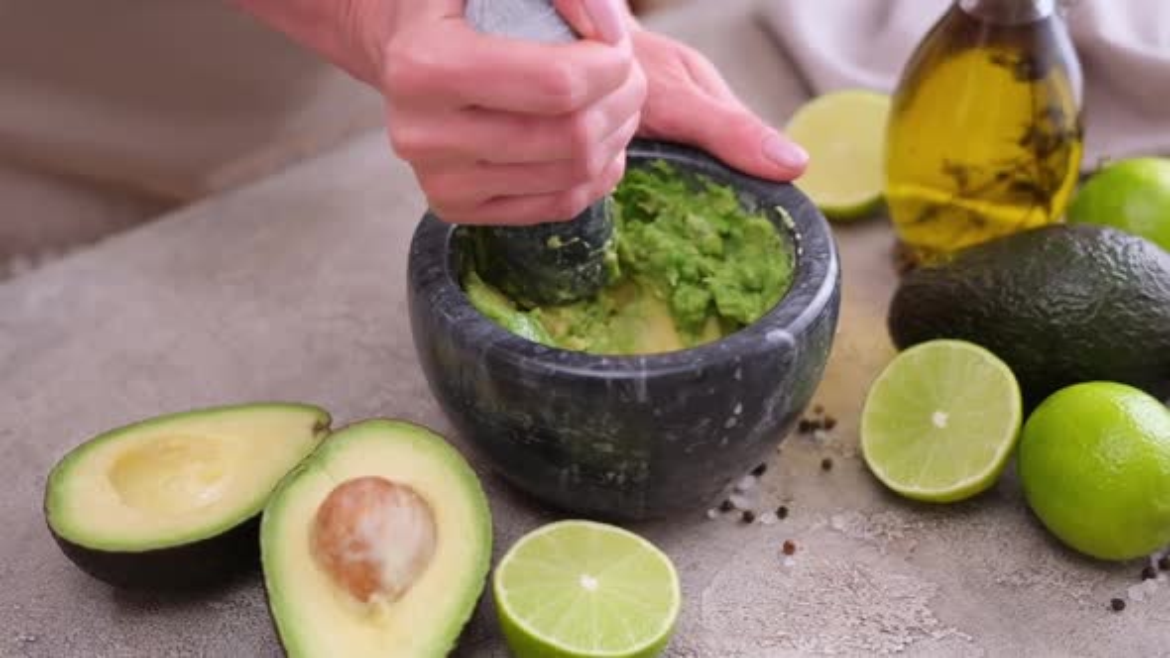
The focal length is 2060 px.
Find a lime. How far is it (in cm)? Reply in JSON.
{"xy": [940, 421], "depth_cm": 64.4}
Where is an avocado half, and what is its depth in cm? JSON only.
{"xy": [177, 492], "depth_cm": 60.2}
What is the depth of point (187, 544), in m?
0.585
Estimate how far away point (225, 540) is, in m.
0.593
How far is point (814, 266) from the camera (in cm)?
61.7
